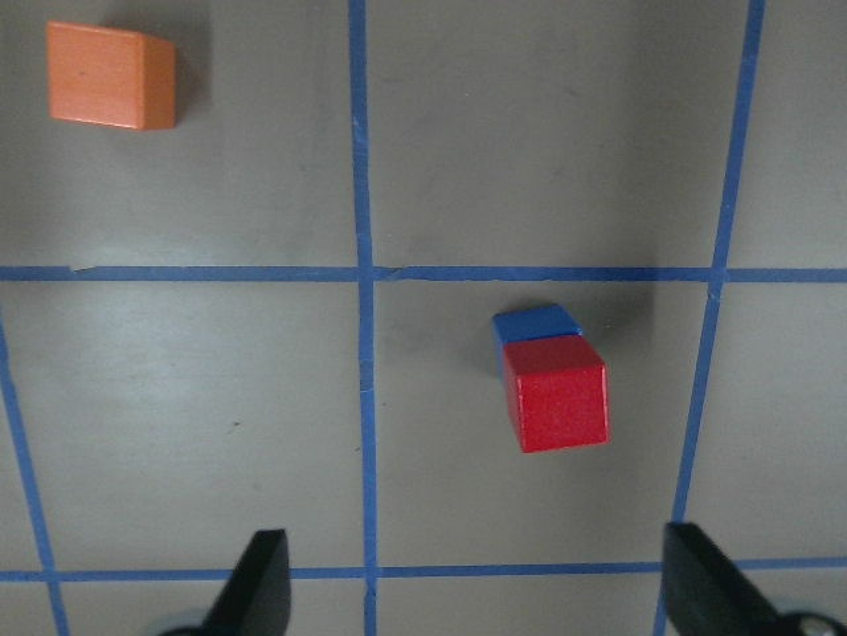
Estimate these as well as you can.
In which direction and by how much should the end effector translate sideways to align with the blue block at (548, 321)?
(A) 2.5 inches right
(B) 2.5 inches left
(A) 2.5 inches right
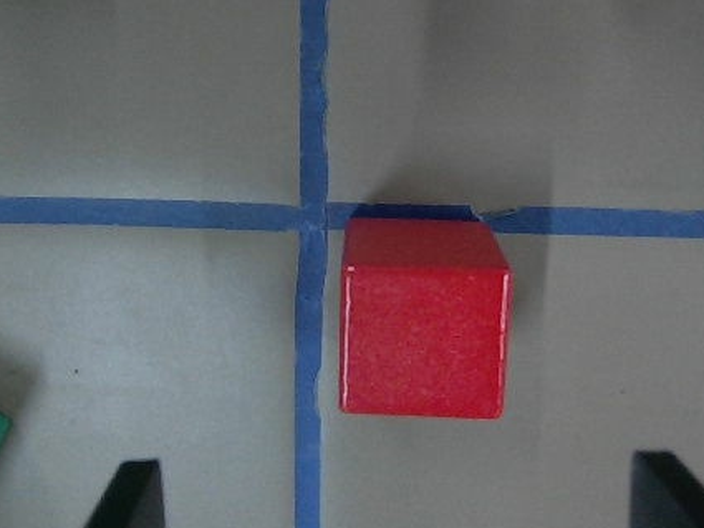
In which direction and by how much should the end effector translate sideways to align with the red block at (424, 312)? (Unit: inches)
0.5 inches right
